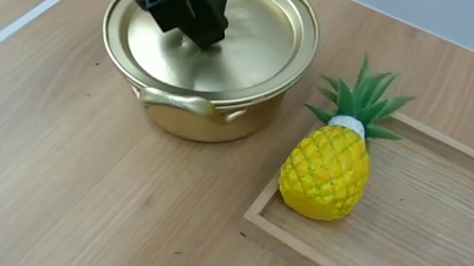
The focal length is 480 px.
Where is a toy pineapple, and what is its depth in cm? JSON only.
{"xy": [324, 176], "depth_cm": 31.0}
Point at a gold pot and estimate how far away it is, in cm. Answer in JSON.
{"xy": [215, 94], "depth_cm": 33.5}
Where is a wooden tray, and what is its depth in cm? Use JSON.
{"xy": [473, 259], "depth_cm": 34.0}
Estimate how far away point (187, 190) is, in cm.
37.5
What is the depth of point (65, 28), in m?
0.480
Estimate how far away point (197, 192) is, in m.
0.375
